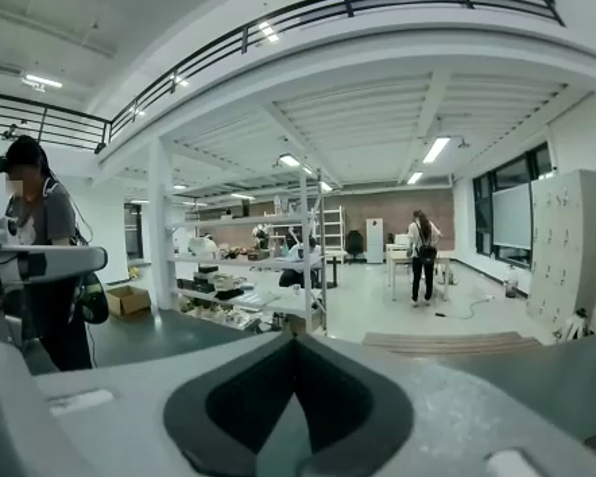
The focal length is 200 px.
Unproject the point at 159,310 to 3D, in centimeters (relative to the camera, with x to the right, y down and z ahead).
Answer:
(-184.3, 97.6, 236.2)

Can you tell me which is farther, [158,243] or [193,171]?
[193,171]

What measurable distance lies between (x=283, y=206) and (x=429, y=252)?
230.4cm

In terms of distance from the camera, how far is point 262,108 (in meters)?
2.09

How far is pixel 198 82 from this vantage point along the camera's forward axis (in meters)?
1.81

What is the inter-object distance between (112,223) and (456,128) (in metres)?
7.94

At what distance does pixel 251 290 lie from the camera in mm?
2387

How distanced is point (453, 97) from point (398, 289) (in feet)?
11.57

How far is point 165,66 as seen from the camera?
2517 mm

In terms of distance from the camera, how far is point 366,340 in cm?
203.0

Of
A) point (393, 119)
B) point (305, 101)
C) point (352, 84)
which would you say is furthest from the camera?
point (393, 119)

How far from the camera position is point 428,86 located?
71.12 inches

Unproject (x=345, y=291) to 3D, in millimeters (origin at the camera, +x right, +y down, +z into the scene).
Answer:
(979, 1096, 4078)

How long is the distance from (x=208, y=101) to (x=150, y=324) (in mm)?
2582

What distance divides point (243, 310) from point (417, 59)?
3.38 m

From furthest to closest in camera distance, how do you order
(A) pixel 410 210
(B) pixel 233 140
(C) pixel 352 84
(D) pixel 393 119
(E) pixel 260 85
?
(A) pixel 410 210 > (B) pixel 233 140 > (D) pixel 393 119 > (C) pixel 352 84 > (E) pixel 260 85

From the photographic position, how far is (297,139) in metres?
3.01

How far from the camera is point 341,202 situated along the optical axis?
20.881 ft

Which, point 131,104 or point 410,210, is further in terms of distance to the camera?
point 410,210

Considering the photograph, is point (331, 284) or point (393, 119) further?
point (331, 284)

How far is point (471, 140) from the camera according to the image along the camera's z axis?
3022 millimetres

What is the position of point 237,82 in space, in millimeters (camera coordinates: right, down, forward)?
(-611, -1582, 1727)

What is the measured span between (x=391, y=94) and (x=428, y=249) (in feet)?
7.16
